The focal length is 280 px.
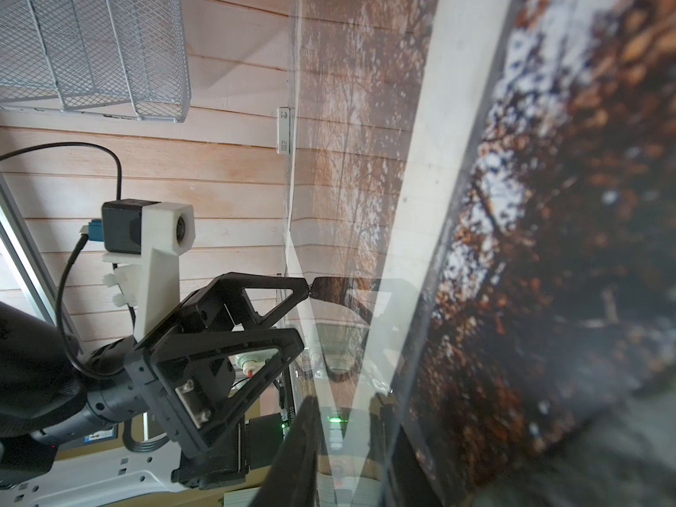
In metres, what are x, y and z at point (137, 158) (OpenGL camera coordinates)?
(-0.331, 0.147, -0.472)

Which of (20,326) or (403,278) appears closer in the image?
(403,278)

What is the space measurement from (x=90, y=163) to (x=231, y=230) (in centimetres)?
23.7

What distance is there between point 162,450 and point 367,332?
395 mm

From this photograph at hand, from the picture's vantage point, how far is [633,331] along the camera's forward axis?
0.123 feet

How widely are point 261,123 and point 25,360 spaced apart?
0.42 m

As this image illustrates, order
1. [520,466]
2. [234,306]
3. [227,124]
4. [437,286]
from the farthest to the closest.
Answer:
[227,124]
[234,306]
[437,286]
[520,466]

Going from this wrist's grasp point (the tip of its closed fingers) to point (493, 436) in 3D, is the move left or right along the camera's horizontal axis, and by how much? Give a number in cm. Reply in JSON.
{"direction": "right", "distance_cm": 3.3}

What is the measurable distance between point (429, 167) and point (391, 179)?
0.02 m

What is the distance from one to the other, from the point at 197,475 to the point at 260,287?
265 mm

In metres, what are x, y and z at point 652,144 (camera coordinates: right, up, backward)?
(0.039, 0.013, -0.034)

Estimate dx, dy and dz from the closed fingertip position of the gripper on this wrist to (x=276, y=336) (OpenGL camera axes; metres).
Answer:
(-0.038, 0.001, -0.080)

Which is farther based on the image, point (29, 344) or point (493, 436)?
point (29, 344)

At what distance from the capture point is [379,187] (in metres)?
0.11

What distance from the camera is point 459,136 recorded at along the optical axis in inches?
2.59

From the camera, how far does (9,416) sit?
6.81 inches

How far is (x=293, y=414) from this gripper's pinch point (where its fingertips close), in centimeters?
38.6

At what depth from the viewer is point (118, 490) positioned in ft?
1.14

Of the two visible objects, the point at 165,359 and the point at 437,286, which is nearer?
the point at 437,286

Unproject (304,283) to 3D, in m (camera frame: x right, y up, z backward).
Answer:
(-0.031, -0.026, -0.261)

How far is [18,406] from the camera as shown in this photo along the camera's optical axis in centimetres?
17.1

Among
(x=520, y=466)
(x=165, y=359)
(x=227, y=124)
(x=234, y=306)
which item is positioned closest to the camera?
(x=520, y=466)

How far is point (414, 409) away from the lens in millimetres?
93

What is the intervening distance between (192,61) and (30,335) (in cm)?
39.6

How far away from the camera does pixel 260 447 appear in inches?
15.75

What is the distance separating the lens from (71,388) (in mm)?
194

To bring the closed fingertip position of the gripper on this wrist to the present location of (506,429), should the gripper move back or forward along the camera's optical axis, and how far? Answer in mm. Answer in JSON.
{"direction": "back", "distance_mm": 37}
